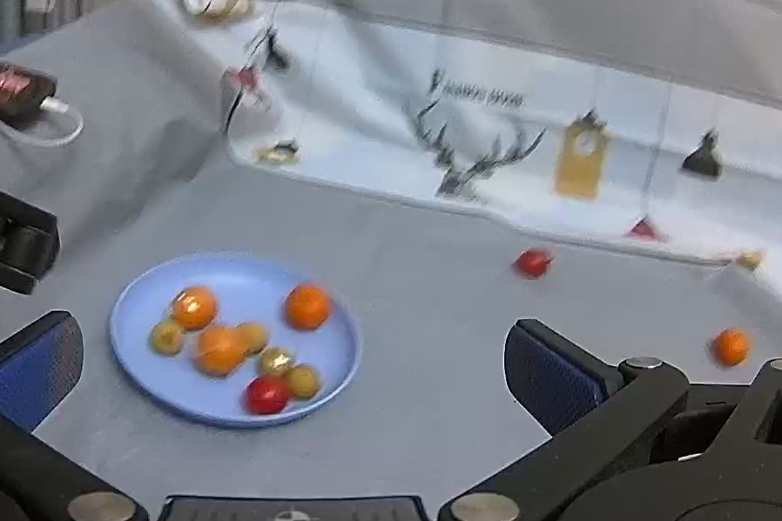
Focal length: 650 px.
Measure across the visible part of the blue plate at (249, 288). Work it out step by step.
Real size ≈ 19.7 cm
Edge pixels: (111, 313), (356, 368)
Apparent size = √((356 - 111)² + (368 - 313)²) = 251 px
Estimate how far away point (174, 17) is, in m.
0.680
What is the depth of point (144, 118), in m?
0.630
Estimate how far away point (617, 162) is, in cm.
77.5
